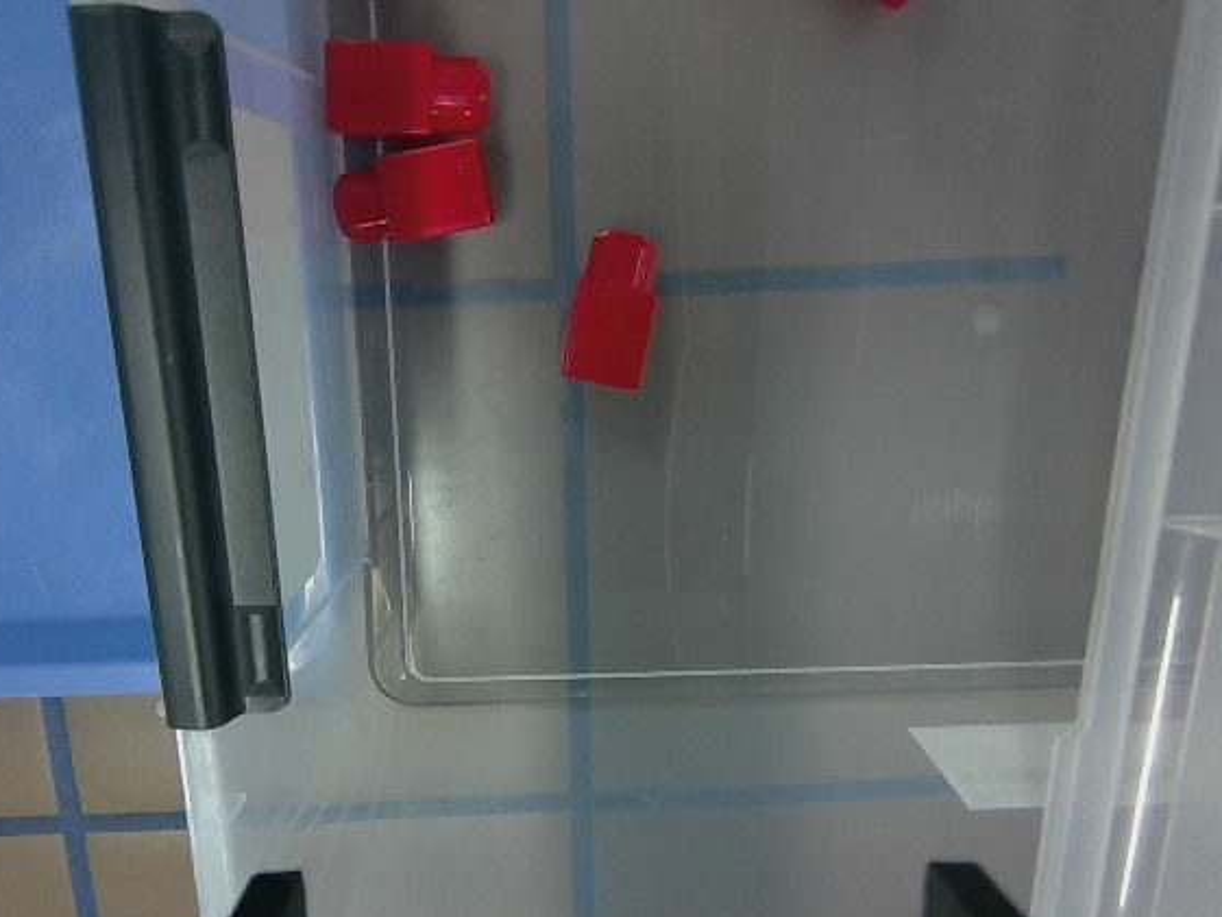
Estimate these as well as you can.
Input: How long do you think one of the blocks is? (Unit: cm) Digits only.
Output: 5.8
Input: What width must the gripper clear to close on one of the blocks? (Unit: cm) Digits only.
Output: 3.2
